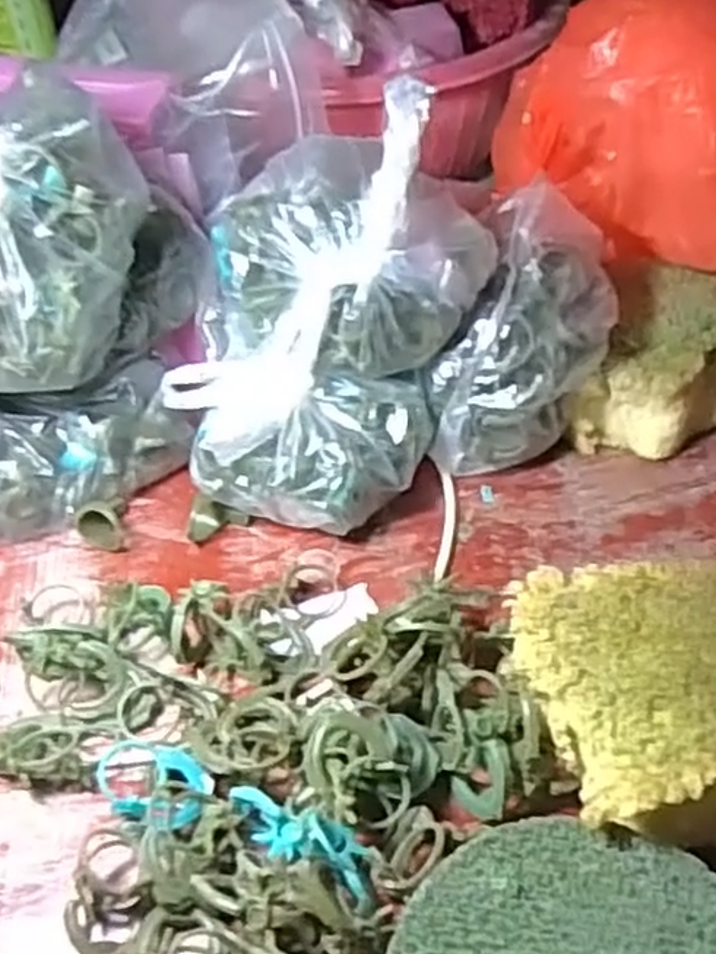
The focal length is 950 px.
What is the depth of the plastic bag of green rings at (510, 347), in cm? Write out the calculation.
Edges: (561, 193), (460, 477)
Actual span: about 13.6 cm
Span in the image = sqrt((561 - 460)^2 + (477 - 193)^2) = 301 px
Distance from the camera = focal length * actual span / span in the image = 950 * 13.6 / 301 = 42.9 cm
